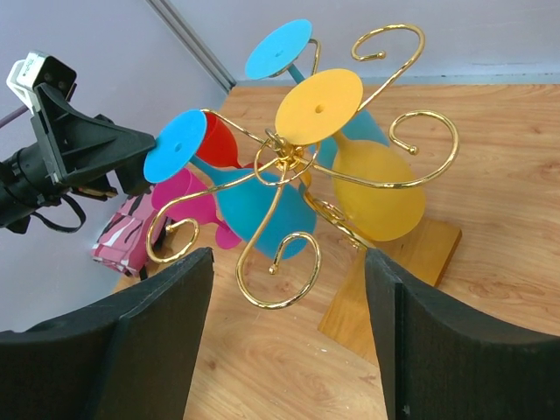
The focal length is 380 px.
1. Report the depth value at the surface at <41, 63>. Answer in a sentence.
The surface at <41, 63> sits 38.1 cm from the camera.
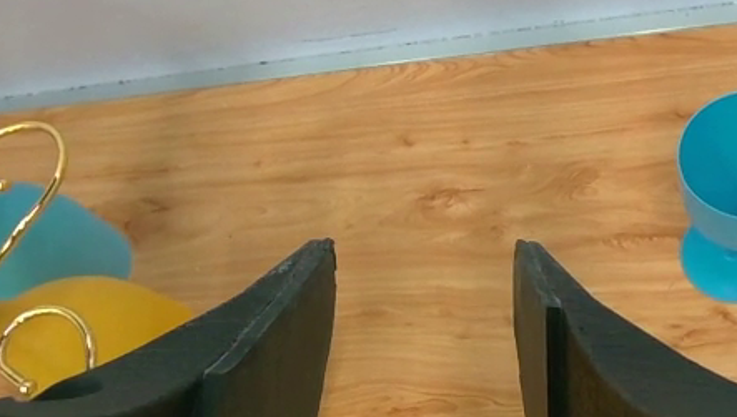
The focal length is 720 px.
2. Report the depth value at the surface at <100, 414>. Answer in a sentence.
The surface at <100, 414> sits 6.5 cm from the camera.
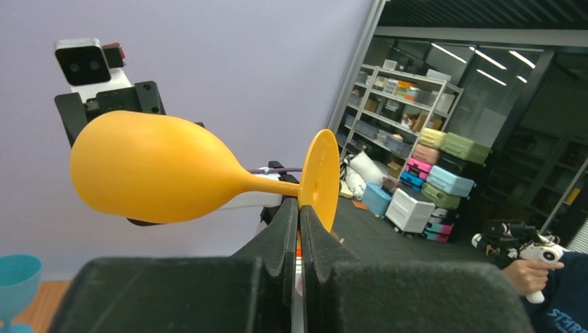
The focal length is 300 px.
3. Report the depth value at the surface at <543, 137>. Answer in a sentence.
The surface at <543, 137> sits 364.1 cm from the camera.
